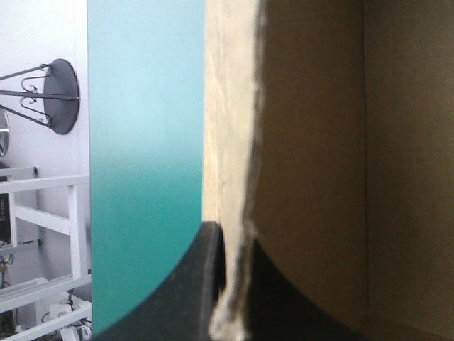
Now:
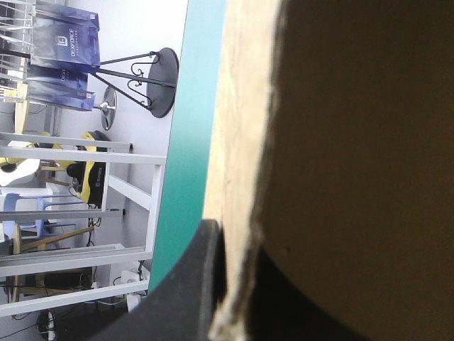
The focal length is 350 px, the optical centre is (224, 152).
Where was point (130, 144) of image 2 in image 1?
[34, 168]
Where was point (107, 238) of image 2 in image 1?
[24, 275]
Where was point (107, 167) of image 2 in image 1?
[11, 197]
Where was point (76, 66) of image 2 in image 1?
out of view
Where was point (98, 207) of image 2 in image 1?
[8, 242]
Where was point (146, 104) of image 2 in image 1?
[45, 121]
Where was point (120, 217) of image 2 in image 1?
[35, 249]
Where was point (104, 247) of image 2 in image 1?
[23, 285]
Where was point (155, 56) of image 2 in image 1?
[48, 69]
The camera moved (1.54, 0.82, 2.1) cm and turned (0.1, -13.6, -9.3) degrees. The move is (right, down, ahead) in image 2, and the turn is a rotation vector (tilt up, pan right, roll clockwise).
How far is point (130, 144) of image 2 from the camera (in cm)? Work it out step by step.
Same point in image 1: (34, 168)
Lens distortion: small
Corrected for the turn = (34, 168) rotated by (-0.1, 13.6, 9.3) degrees = (130, 145)
Shift in y = 145 - 144 = 1 px, too small to triangulate
Depth ≈ 314.9 cm
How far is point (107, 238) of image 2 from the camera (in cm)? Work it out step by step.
Same point in image 1: (24, 275)
Lens distortion: small
Corrected for the turn = (24, 275) rotated by (-0.1, 13.6, 9.3) degrees = (107, 239)
Shift in y = 239 - 238 = 1 px, too small to triangulate
Depth ≈ 343.9 cm
